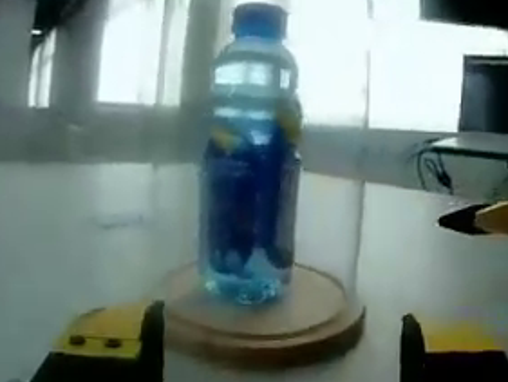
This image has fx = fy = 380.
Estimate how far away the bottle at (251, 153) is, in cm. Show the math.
Actual span ≈ 6.2 cm
Endpoints: (205, 152), (297, 155)
Span in the image = √((297 − 205)² + (155 − 152)²) = 92 px
Depth = focal length × actual span ÷ span in the image = 380 × 6.2 ÷ 92 = 25.6 cm
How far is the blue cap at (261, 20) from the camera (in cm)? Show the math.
Actual span ≈ 3.8 cm
Endpoints: (232, 20), (286, 20)
Span in the image = 286 − 232 = 54 px
Depth = focal length × actual span ÷ span in the image = 380 × 3.8 ÷ 54 = 26.7 cm
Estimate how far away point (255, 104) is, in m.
0.24
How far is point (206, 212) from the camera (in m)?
0.26
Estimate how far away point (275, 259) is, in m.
0.26
